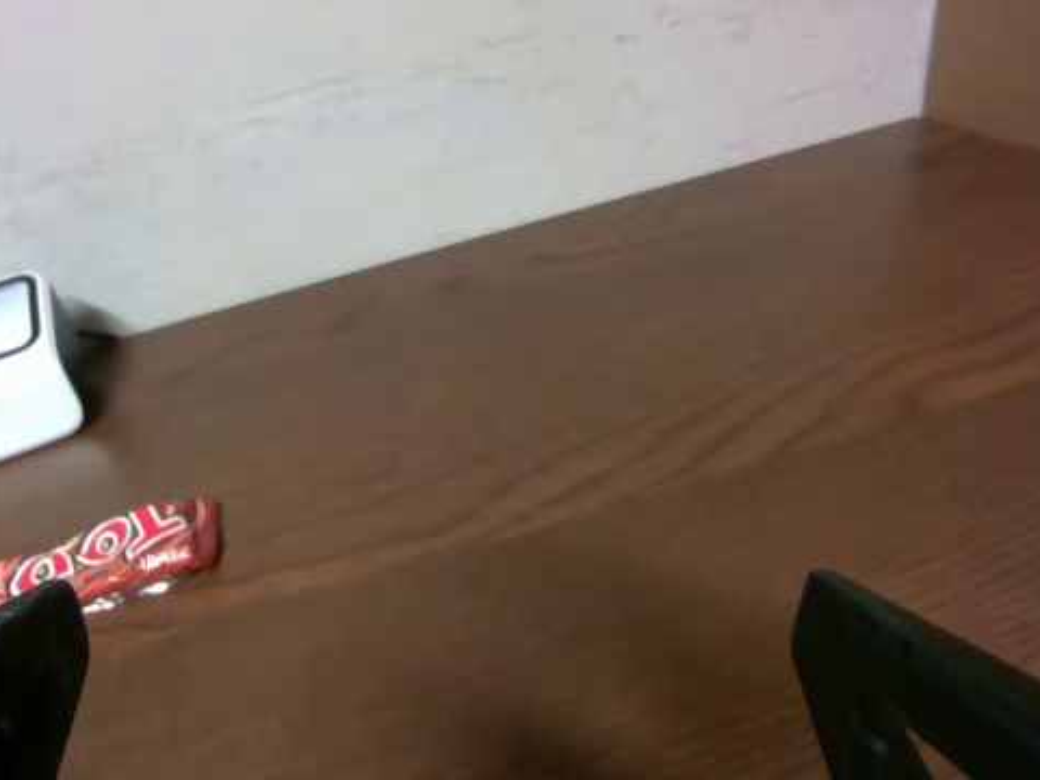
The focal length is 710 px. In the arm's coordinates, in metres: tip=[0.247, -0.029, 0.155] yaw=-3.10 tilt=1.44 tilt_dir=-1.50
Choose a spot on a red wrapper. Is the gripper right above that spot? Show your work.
Red wrapper: pixel (150, 544)
Spot straight below the gripper: below the image
Error right in the image ≈ -0.171 m
Error up in the image ≈ 0.184 m
Image right, in the arm's axes = (cos(yaw), sin(yaw)) = (cos(-3.10), sin(-3.10)) = (-0.999, -0.042)
Image up, in the arm's axes = (-sin(yaw), cos(yaw)) = (0.042, -0.999)
Move = error right * image right + error up * image up = -0.171 * (-0.999, -0.042) + 0.184 * (0.042, -0.999) = (0.179, -0.177) m
Goal = tip + move = (0.247, -0.029) + (0.179, -0.177) = (0.426, -0.206) m
Length of the move = sqrt(0.179^2 + (-0.177)^2) = 0.252 m
Lined up (within 0.02 m)? 0.252 >= 0.02, so no
